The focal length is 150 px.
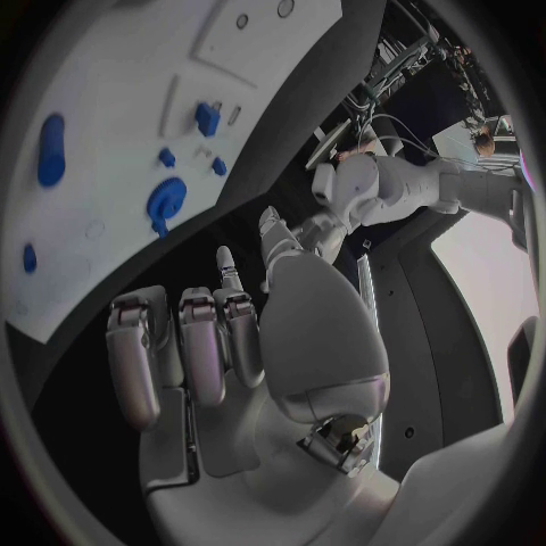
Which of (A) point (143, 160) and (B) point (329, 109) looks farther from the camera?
(B) point (329, 109)

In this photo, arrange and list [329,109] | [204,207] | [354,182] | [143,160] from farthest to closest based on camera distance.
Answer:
[329,109]
[204,207]
[354,182]
[143,160]

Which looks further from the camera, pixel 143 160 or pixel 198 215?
pixel 198 215

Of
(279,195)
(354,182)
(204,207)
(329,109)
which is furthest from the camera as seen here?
(279,195)

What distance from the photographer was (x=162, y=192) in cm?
15.0

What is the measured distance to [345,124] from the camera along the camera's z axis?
3.506 ft

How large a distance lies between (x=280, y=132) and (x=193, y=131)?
26.0 centimetres

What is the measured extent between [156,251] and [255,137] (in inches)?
10.57

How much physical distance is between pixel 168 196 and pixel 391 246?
3.27 metres

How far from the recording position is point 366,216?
0.22 metres

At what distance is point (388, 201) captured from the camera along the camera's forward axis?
0.689ft

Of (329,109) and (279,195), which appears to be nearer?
(329,109)

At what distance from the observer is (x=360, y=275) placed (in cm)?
263.5

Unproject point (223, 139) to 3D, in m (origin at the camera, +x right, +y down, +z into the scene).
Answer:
(-0.067, -0.158, 0.186)

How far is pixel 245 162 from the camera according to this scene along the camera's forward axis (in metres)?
0.30

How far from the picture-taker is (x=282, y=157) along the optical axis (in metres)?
0.47

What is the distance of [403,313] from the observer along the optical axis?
1419 mm

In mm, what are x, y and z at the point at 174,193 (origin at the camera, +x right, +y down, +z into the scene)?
(-125, -84, 169)

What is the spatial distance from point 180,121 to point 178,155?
0.151 feet

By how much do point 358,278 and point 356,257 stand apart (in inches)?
18.85

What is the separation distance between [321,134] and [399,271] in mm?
1936

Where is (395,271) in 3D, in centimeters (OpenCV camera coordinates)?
(199.4, -2.3, 192.2)

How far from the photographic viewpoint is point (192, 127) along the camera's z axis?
0.12m
